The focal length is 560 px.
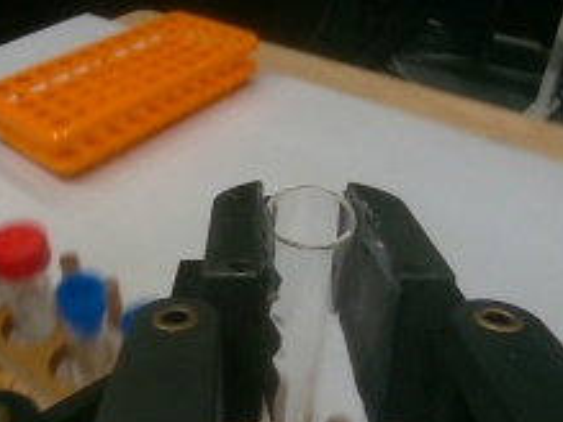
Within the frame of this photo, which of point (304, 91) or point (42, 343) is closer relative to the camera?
point (42, 343)

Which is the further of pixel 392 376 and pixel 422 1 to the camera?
pixel 422 1

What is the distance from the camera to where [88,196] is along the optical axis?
42.0cm

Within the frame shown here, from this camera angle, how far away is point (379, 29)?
192.7 cm

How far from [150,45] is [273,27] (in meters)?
1.27

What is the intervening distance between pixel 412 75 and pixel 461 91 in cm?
18.1

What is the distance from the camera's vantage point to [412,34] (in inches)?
84.44

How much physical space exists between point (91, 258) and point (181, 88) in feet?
0.66

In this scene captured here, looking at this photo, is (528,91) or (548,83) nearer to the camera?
(548,83)

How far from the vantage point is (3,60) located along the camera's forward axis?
61.8 cm

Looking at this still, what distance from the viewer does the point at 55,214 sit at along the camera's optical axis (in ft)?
1.32

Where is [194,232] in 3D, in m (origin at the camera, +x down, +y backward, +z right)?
(0.015, -0.388, -0.062)

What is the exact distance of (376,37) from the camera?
1.92m

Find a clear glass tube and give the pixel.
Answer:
(296, 320)

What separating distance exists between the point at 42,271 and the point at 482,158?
0.37m

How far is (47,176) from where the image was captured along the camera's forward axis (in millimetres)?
442

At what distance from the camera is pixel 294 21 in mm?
1699

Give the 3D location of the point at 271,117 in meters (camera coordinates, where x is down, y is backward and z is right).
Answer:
(-0.087, -0.514, -0.010)
